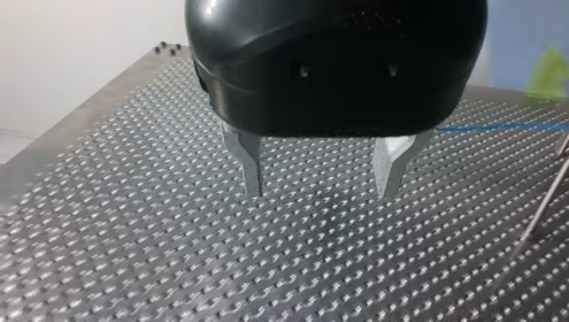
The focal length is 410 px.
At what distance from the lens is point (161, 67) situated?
0.718m

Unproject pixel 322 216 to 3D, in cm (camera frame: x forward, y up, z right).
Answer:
(44.0, -4.6, 3.6)

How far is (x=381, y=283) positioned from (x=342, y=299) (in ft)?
0.139

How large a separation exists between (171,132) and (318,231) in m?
0.261

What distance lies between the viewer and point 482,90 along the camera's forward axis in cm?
73.3

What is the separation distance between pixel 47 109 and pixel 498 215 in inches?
64.78

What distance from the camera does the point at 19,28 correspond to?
1.383 m

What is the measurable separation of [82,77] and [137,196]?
4.009ft

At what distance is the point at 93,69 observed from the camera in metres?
1.430

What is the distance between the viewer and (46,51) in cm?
142.2

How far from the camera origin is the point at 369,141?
1.873 ft

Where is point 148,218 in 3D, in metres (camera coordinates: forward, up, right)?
(0.422, -0.046, -0.146)

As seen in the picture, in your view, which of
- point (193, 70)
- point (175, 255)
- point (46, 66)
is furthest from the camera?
point (46, 66)

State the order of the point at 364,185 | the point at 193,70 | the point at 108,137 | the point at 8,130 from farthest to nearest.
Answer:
the point at 8,130
the point at 193,70
the point at 108,137
the point at 364,185

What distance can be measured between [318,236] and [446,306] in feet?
0.436

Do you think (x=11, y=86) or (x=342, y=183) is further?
(x=11, y=86)

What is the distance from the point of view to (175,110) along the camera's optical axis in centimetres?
60.3

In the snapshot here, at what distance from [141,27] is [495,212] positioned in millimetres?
1197

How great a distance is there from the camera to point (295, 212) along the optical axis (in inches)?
17.52

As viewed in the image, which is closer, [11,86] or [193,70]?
[193,70]

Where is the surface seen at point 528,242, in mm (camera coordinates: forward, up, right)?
(430, -72, 251)

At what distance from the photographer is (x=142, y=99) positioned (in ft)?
2.037

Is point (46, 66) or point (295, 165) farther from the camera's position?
point (46, 66)
